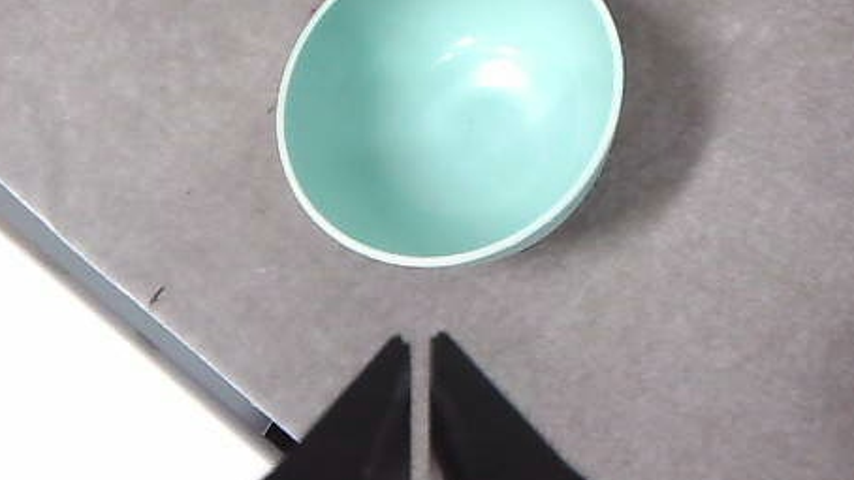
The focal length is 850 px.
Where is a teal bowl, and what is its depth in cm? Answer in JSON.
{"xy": [448, 104], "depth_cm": 33.3}
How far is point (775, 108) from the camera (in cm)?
29.9
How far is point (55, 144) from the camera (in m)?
0.403
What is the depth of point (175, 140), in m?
0.380
